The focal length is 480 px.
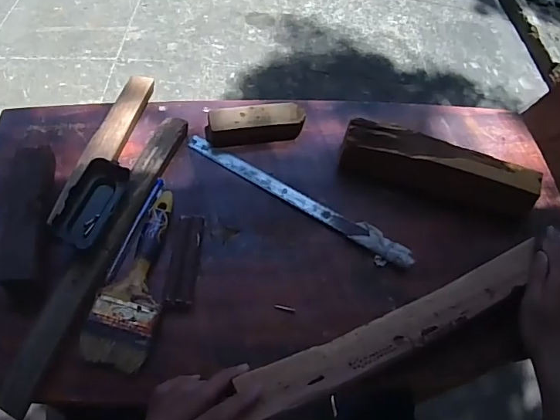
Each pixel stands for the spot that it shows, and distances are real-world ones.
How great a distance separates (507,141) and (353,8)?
1.874m

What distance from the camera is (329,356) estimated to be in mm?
429

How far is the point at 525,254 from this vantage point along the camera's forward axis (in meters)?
0.521

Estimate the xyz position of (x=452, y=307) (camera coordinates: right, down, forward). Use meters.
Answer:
(0.182, 0.103, 0.473)

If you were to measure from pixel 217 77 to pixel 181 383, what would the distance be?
1611 millimetres

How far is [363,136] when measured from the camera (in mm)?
564

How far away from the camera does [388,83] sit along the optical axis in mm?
1956

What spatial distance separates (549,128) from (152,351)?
1330 mm

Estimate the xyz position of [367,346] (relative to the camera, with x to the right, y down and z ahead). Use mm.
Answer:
(85, 131, 438)

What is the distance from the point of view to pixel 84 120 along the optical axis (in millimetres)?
578

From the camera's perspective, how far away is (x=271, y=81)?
187.3cm

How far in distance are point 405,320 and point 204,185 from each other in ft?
0.906

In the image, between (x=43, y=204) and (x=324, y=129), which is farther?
(x=324, y=129)

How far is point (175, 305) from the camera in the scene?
461 mm

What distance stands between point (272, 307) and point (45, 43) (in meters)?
1.847

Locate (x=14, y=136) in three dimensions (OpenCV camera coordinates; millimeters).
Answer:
(-349, -95, 552)

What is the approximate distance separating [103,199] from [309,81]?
5.004 feet

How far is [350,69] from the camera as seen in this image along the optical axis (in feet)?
6.515

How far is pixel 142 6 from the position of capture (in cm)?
206.7
